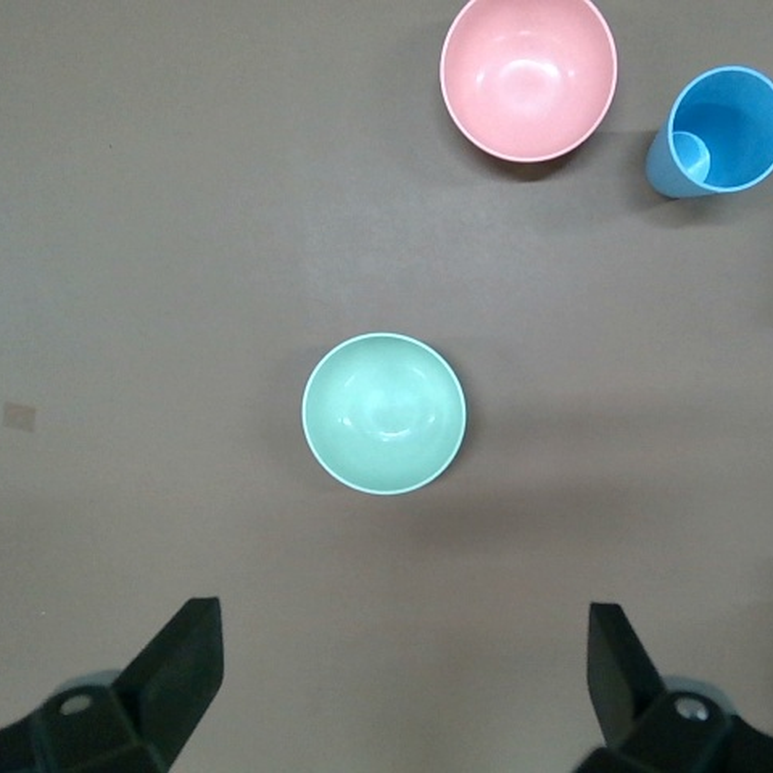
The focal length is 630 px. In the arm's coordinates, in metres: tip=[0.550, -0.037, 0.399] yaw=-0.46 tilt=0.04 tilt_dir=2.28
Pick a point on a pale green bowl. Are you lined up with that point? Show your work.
Pale green bowl: at (385, 403)
Going straight down, the gripper lands at: (450, 414)
Error right in the picture ≈ -0.058 m
Error up in the picture ≈ 0.008 m
Picture right, in the arm's axes = (cos(yaw), sin(yaw)) = (cos(-0.46), sin(-0.46)) = (0.896, -0.444)
Picture up, in the arm's axes = (-sin(yaw), cos(yaw)) = (0.444, 0.896)
Move = error right × picture right + error up × picture up = -0.058 × (0.896, -0.444) + 0.008 × (0.444, 0.896) = (-0.048, 0.033) m
New position = tip + move = (0.550, -0.037) + (-0.048, 0.033) = (0.502, -0.004) m
Distance to move = √((-0.048)² + 0.033²) = 0.058 m
Lined up (within 0.02 m)? 0.058 ≥ 0.02, so no
